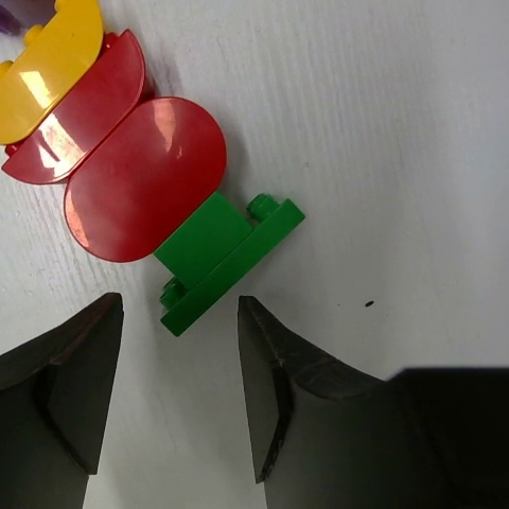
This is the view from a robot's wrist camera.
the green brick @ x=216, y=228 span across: 19 millimetres
